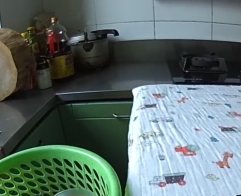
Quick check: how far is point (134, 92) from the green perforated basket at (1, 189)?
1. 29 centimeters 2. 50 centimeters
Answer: 2
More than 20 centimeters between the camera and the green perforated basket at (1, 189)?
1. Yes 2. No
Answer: 1
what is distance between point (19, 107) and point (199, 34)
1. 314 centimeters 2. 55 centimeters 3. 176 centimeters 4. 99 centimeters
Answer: 4
